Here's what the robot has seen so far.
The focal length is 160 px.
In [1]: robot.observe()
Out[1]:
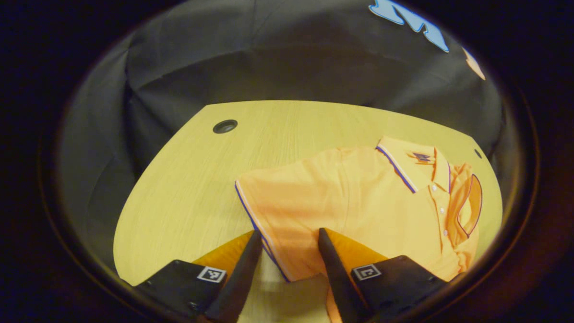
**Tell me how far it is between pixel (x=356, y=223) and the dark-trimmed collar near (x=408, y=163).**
~16 centimetres

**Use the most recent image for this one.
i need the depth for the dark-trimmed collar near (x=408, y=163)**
~21 centimetres

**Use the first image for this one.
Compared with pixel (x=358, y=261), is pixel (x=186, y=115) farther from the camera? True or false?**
true

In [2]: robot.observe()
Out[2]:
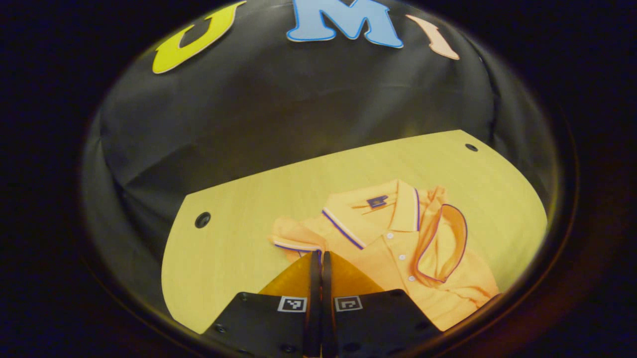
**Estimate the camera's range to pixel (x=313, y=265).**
~11 centimetres

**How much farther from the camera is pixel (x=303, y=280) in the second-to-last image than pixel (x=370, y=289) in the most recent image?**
3 centimetres

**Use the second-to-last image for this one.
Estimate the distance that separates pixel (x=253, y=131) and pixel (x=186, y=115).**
~37 centimetres

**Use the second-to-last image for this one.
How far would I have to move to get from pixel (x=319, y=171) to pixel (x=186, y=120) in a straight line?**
~54 centimetres

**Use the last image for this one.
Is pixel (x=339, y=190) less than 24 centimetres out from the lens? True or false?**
false

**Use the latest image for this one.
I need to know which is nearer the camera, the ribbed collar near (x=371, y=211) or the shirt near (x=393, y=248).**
the shirt

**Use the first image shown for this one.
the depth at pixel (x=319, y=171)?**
~21 centimetres

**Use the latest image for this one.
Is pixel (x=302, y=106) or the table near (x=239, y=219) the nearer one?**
the table near (x=239, y=219)

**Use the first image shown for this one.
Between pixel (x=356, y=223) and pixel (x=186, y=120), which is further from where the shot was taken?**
pixel (x=186, y=120)

